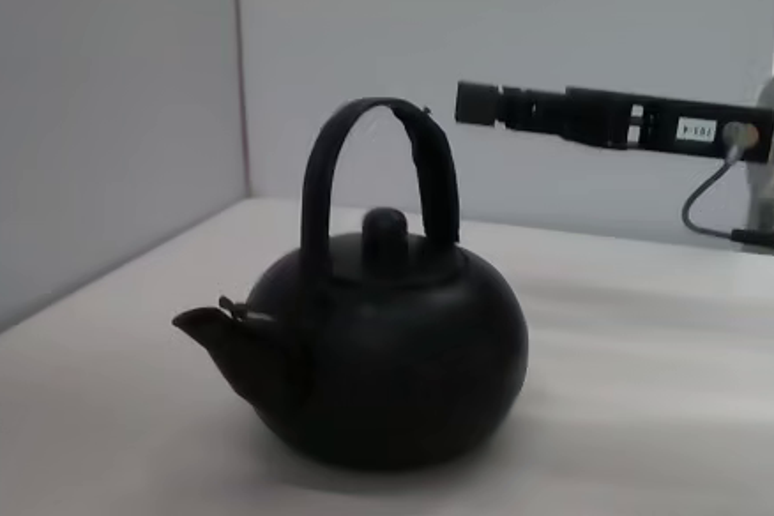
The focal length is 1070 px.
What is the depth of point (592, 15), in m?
0.76
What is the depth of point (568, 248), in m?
0.80
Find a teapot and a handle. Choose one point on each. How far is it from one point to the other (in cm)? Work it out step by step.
Teapot: at (377, 349), depth ≈ 44.5 cm
Handle: at (428, 138), depth ≈ 48.7 cm
Difference across the image ≈ 9.8 cm
Depth difference = 48.7 - 44.5 = 4.2 cm
Distance = sqrt(difference across the image^2 + depth difference^2) = sqrt(9.8^2 + 4.2^2) = 10.7 cm
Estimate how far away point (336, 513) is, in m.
0.46
